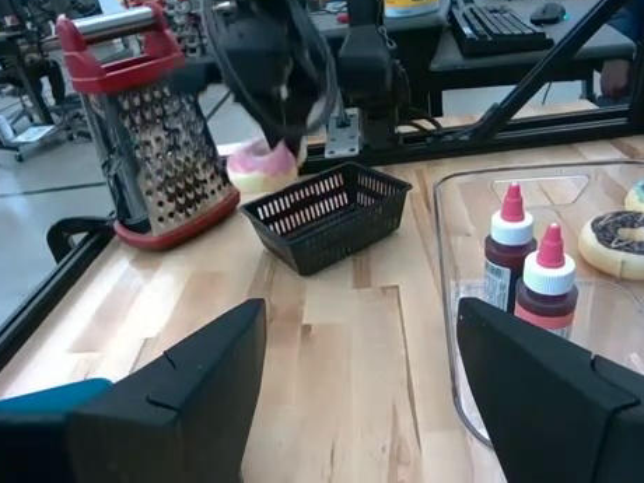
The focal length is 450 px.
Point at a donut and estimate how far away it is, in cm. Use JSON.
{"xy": [632, 245], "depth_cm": 37.7}
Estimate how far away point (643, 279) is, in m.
0.372
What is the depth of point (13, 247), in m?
2.591
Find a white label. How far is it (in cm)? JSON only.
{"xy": [497, 273], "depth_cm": 31.9}
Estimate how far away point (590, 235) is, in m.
0.399
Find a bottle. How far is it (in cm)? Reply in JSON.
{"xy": [545, 289], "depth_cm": 25.9}
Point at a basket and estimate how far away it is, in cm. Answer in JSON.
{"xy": [354, 193], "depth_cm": 55.2}
